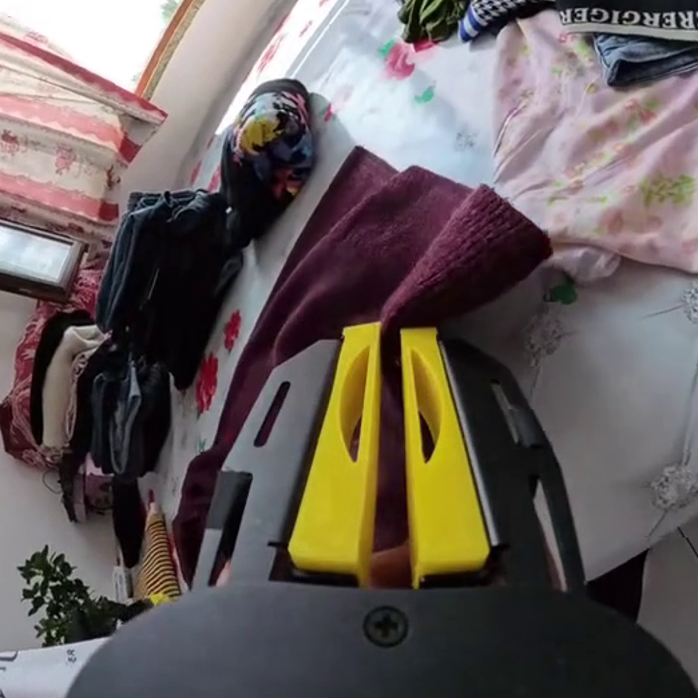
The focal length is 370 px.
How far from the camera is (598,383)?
0.199 meters

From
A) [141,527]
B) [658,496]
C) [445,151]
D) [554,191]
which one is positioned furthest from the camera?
[141,527]

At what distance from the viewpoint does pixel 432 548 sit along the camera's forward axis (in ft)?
0.201

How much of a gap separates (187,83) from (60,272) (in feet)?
3.490

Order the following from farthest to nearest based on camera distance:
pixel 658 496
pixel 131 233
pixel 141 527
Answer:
pixel 141 527 → pixel 131 233 → pixel 658 496

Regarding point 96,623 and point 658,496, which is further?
point 96,623

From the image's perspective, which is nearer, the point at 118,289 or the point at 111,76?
the point at 118,289

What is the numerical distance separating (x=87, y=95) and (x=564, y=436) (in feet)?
6.249

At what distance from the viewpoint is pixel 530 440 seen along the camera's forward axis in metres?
0.076

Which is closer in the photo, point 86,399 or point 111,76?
point 86,399

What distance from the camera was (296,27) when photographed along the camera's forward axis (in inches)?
36.72

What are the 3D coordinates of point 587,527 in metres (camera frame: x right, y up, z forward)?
(0.143, -0.110, 0.186)

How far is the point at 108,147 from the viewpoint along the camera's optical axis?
4.362ft

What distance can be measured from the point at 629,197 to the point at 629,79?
0.113 m

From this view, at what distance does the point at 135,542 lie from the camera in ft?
3.562

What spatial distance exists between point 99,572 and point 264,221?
60.48 inches

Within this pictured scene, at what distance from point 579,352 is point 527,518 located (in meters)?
0.189

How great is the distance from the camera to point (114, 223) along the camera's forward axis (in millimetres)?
1548

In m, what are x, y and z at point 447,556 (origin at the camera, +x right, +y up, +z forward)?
(0.017, -0.037, 0.060)

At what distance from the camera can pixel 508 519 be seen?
6.3 centimetres

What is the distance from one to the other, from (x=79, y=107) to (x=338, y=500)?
1.930 metres

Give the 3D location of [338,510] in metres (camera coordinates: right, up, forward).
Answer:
(-0.002, -0.031, 0.069)

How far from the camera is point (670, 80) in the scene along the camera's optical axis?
0.162 m
